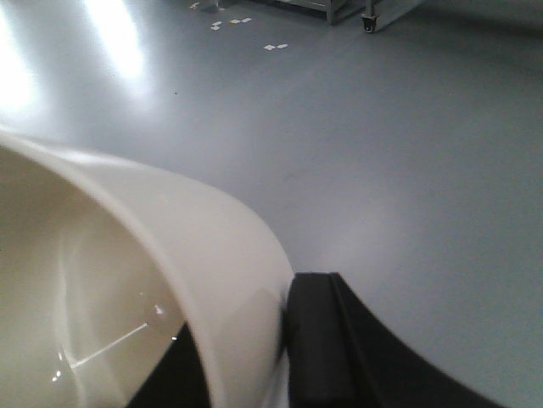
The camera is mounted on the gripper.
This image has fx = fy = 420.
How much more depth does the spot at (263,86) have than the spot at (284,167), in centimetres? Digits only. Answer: 47
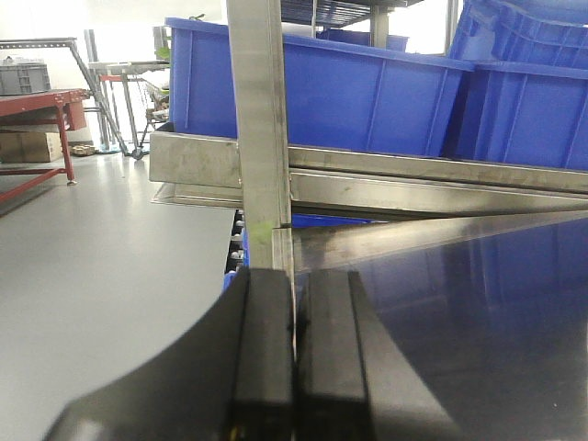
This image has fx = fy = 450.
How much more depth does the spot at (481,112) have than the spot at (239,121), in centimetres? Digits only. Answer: 11
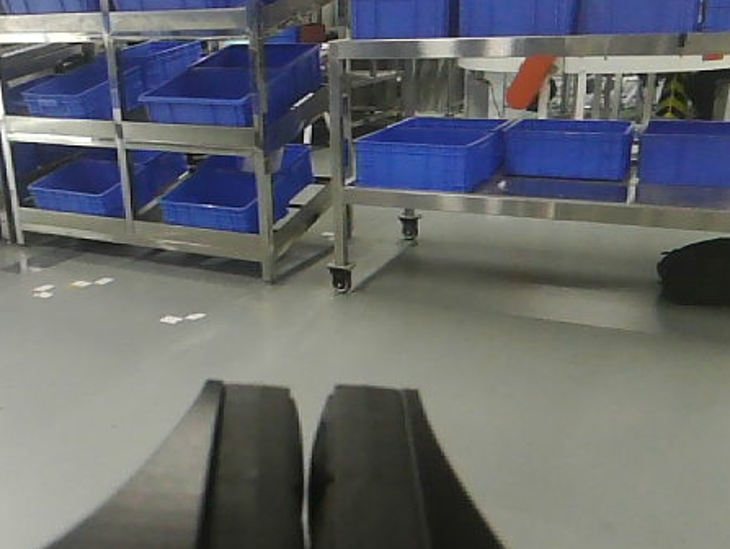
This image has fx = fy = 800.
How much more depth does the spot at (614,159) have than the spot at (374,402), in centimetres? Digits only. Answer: 253
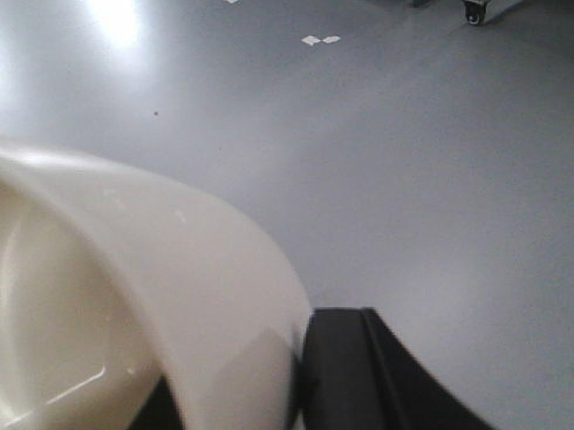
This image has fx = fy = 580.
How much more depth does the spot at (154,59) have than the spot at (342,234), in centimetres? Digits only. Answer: 77
